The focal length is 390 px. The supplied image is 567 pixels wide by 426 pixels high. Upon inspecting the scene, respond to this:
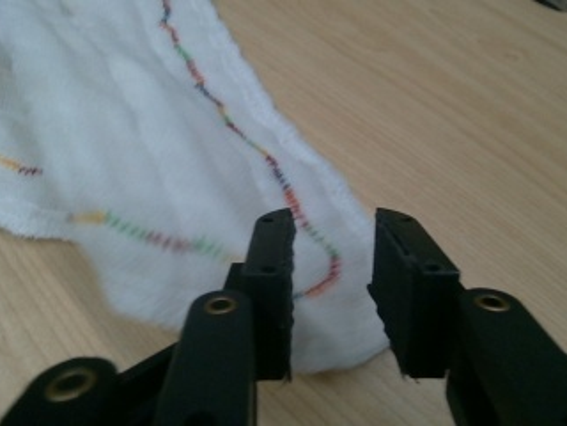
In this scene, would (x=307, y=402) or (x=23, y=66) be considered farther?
(x=23, y=66)

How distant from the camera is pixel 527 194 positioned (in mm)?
187

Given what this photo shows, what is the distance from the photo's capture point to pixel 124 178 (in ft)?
0.507

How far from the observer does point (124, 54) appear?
198 mm

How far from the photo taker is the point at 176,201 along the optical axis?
0.491 feet

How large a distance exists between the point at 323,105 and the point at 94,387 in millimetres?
177

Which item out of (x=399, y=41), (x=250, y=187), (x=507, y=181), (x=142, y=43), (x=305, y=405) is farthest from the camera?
(x=399, y=41)

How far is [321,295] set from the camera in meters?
0.137

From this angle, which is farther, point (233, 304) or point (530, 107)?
point (530, 107)

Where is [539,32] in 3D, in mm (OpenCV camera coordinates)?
(178, -125, 256)

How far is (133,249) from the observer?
13.8cm

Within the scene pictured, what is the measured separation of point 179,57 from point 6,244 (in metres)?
0.123

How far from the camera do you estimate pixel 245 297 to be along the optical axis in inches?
2.79

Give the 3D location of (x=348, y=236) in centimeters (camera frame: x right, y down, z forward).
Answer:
(2.7, 1.0, 15.9)

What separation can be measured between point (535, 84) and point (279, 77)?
159 millimetres

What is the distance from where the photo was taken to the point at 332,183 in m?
0.173

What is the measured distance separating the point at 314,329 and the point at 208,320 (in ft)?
0.222
